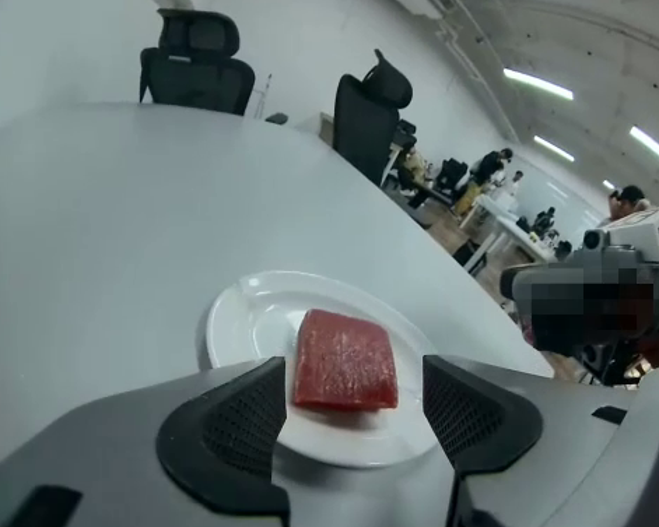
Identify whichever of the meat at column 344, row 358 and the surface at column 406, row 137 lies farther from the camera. the surface at column 406, row 137
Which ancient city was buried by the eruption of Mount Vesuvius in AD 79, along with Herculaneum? Pompeii
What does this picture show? It shows a gripper's black jaws in front of a white plate holding a red, meat-like block on a white table in a busy indoor room.
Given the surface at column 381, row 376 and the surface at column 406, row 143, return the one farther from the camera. the surface at column 406, row 143
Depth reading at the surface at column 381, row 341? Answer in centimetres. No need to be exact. about 14 cm
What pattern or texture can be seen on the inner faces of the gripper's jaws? They have a fine, dotted mesh-like texture.
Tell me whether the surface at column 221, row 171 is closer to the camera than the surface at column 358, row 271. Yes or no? no
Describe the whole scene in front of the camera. A block of red meat, or something made to look like it, sits on a white plate on a large white table, with the two black jaws of a gripper on either side in the foreground. Black office chairs stand at the far side of the table. In the tilted background, several people are around other tables in a white room with bright strip lights on the ceiling.
